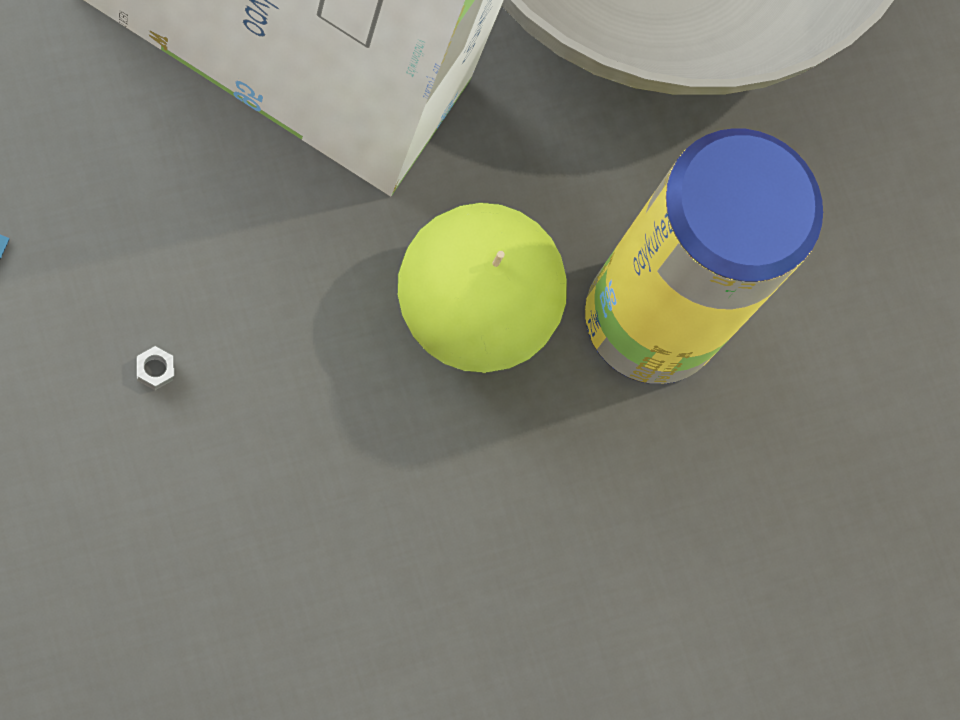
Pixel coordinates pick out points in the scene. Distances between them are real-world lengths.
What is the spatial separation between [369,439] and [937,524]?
218 mm

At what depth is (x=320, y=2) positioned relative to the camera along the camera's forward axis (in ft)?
2.469

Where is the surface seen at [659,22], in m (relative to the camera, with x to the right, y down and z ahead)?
(0.071, -0.133, 0.896)

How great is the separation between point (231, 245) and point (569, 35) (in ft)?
0.504

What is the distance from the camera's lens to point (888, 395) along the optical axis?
2.868 feet

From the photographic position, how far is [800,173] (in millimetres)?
745

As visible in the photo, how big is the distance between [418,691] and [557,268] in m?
0.159

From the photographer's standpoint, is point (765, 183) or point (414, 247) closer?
point (765, 183)

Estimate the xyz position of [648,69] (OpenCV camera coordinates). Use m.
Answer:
(0.065, -0.111, 0.872)

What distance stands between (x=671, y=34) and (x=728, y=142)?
0.161 meters

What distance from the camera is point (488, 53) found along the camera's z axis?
0.886 metres

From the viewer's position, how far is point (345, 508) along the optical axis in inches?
32.53

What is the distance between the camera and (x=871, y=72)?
912 mm

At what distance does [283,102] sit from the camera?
84.1cm

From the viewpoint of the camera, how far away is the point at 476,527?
833 mm

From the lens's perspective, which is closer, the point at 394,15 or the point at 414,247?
the point at 394,15

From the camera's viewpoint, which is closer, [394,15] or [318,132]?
[394,15]

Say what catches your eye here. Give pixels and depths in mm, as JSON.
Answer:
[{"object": "can", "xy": [703, 255], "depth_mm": 734}]
